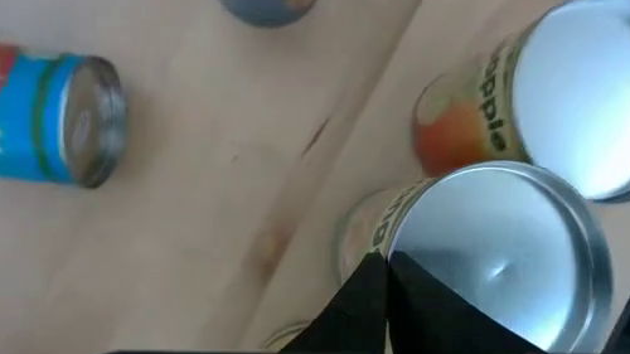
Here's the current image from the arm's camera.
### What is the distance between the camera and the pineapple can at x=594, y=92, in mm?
125 millimetres

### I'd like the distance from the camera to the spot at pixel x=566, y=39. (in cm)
12.3 centimetres

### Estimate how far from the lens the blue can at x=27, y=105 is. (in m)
0.184 metres

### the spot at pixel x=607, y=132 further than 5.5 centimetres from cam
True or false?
true

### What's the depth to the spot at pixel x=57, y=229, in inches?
9.6 inches

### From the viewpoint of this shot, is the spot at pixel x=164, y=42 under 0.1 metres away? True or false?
false

